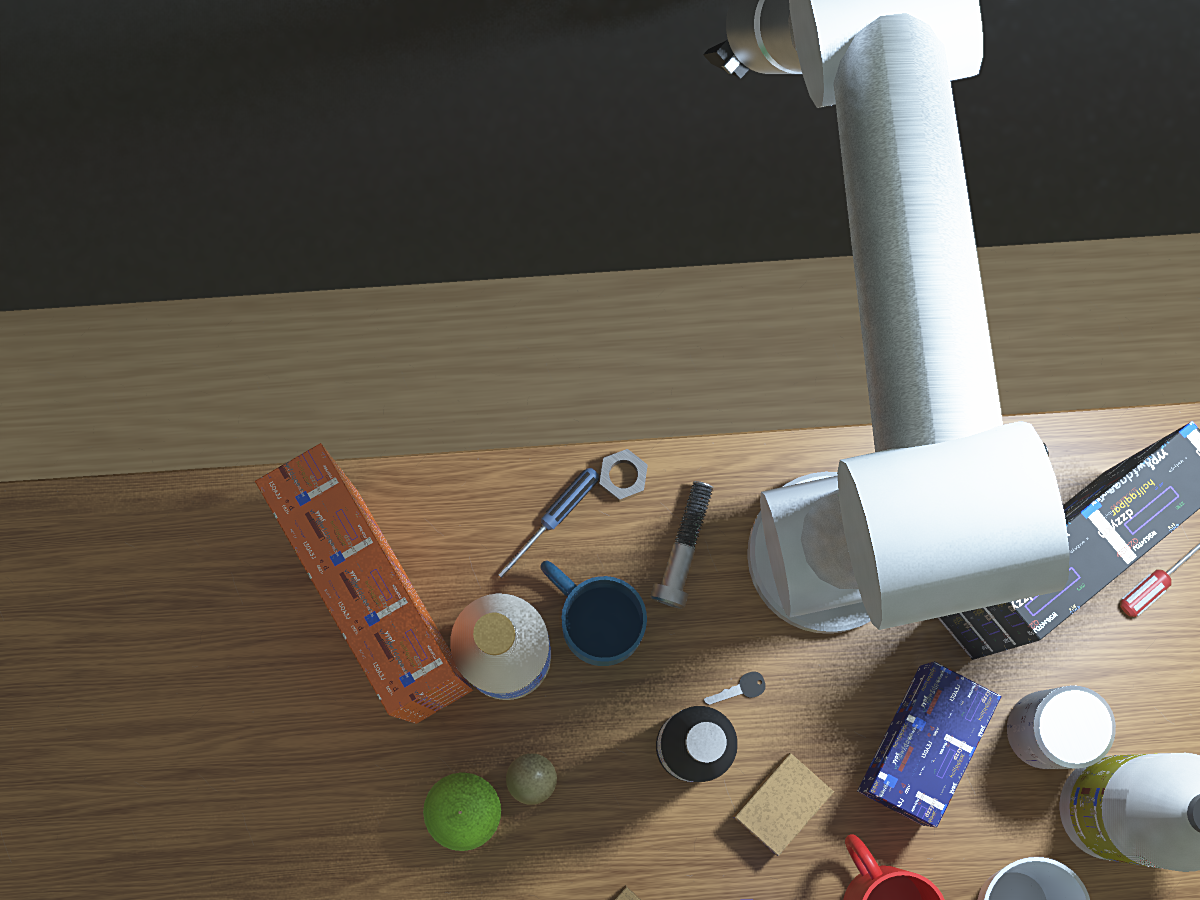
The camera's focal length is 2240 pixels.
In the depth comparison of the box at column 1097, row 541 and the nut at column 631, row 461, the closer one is the box.
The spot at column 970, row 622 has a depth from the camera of 1.82 m.
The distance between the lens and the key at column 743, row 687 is 1.91 m.
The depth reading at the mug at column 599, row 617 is 1.92 m.
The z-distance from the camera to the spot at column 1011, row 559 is 1.30 m.
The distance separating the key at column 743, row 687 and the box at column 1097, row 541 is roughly 0.38 m.
